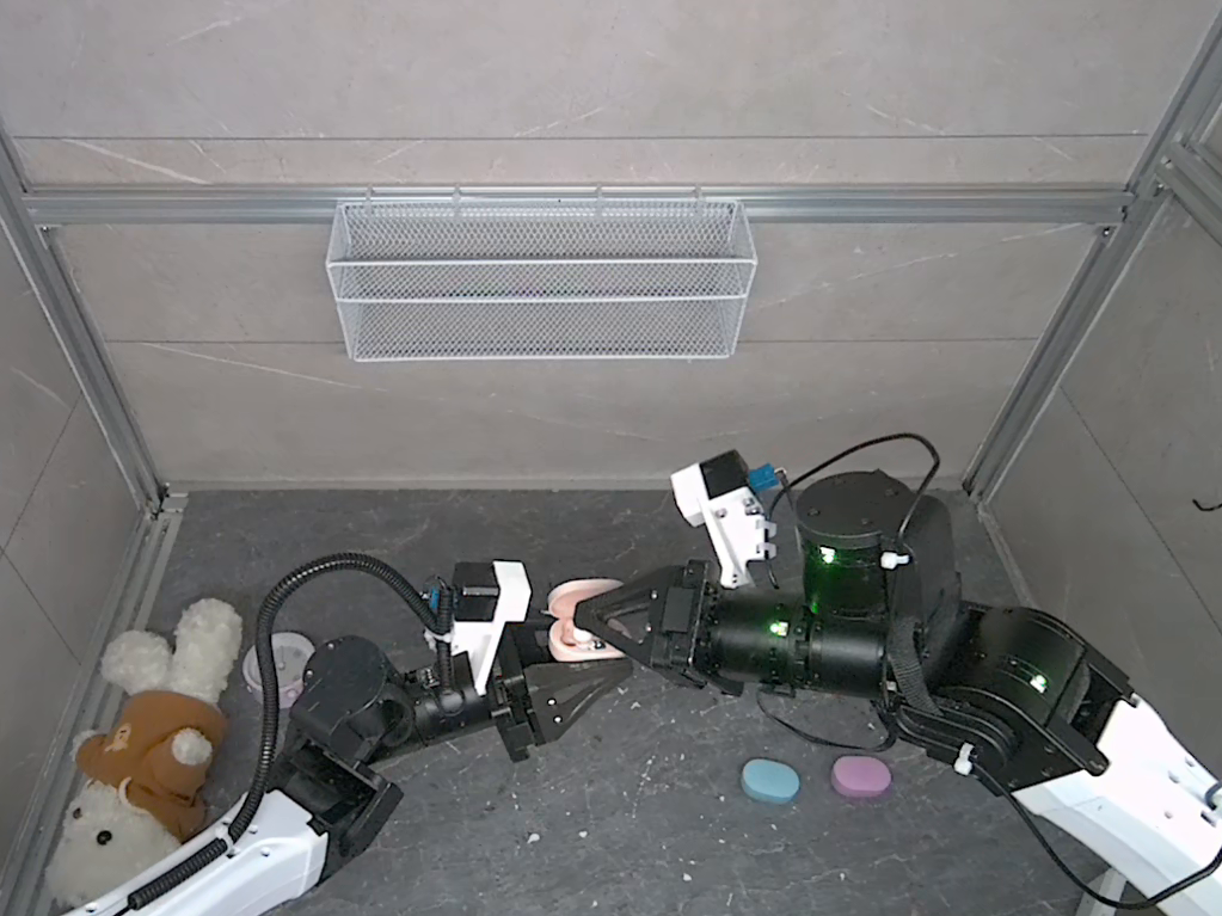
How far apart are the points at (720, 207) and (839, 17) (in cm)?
19.2
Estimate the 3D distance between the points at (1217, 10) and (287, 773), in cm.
106.7
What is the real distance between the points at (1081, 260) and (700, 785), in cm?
74.9
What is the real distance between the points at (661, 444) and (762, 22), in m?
0.527
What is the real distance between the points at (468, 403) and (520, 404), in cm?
6.9
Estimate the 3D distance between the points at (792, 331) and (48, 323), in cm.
89.0
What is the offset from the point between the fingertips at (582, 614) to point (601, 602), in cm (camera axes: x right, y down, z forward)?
1.1, -0.9, -1.7
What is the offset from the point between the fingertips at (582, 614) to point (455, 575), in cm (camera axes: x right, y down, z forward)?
-8.4, -2.6, -0.5
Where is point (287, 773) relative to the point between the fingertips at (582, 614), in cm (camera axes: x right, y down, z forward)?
-20.2, 11.0, 1.6
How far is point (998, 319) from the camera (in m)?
1.063
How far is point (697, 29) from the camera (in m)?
0.811
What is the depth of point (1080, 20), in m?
0.813
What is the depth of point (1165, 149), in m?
0.887
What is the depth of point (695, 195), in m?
0.920
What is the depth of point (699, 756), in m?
0.967
